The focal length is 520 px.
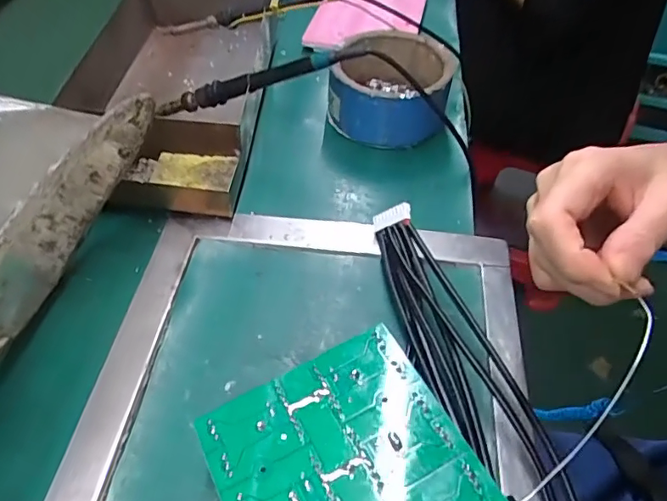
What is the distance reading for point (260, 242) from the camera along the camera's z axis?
44.8cm

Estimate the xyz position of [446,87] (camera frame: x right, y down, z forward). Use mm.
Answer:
(111, -160, 512)

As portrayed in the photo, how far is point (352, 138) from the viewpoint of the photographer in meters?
0.530

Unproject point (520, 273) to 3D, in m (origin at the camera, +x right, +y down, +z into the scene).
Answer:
(0.454, 0.057, 1.263)

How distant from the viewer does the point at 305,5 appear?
0.568 meters

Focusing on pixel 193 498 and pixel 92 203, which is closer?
pixel 193 498

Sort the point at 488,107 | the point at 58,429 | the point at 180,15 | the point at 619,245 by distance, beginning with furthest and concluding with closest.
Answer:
1. the point at 488,107
2. the point at 180,15
3. the point at 58,429
4. the point at 619,245

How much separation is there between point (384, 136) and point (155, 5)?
359mm

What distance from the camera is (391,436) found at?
0.287 m

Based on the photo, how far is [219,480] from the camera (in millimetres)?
281

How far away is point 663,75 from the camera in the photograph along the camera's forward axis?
1575 millimetres

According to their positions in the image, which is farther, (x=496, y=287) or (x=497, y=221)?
(x=497, y=221)

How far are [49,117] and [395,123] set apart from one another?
1.024 ft

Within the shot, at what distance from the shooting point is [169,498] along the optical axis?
317mm

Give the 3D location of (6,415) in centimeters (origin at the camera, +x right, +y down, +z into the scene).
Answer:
(-22.0, 11.1, 35.0)

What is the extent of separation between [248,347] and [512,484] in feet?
0.655

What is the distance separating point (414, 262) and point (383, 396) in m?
0.129

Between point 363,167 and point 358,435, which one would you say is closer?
point 358,435

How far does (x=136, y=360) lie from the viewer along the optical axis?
371 mm

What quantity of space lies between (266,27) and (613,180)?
453 millimetres

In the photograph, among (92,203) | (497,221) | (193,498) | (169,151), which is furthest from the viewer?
(497,221)

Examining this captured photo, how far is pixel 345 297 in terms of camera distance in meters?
0.415

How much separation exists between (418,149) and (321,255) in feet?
0.559
